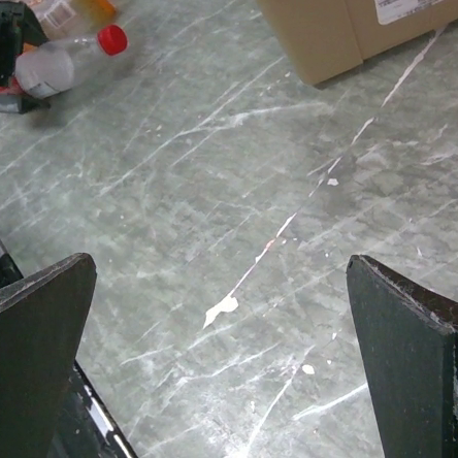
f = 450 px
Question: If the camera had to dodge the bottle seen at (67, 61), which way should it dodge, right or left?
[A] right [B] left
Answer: [A] right

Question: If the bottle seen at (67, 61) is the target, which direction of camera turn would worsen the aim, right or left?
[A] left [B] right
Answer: [B] right

